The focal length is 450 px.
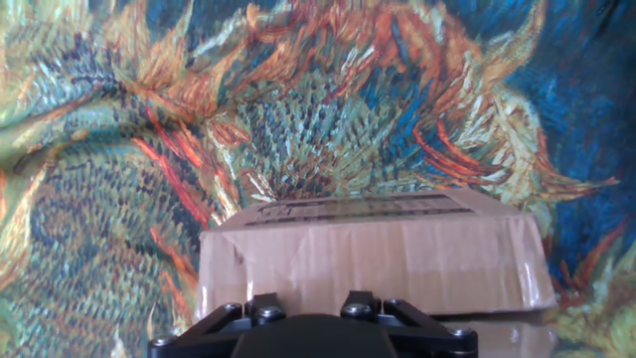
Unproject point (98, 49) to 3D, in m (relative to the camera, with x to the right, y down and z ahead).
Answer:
(-0.199, -0.091, 0.399)

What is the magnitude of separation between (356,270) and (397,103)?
0.188 m

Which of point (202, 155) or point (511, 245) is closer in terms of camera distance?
point (511, 245)

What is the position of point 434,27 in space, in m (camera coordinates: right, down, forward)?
(0.105, -0.109, 0.387)

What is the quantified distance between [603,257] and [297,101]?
0.311 m

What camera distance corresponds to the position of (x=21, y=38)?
0.396 m

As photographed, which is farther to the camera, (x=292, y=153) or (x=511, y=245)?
(x=292, y=153)

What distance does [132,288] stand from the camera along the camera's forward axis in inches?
15.98

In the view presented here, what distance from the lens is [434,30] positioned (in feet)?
1.271

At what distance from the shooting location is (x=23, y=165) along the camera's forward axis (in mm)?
396

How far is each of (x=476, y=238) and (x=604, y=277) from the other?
22.1 centimetres

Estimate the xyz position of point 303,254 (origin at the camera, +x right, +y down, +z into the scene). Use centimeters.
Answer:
(-0.8, 6.1, 25.3)

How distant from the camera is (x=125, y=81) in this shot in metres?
0.395

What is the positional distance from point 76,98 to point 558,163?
1.449 feet

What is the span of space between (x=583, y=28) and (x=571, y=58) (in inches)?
1.07

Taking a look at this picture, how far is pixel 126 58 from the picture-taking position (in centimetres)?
39.7

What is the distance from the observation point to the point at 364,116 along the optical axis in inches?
15.50

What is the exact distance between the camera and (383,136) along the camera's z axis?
0.393 meters

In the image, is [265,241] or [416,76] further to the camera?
[416,76]

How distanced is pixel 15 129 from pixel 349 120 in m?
0.298

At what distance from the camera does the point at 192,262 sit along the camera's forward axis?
402mm
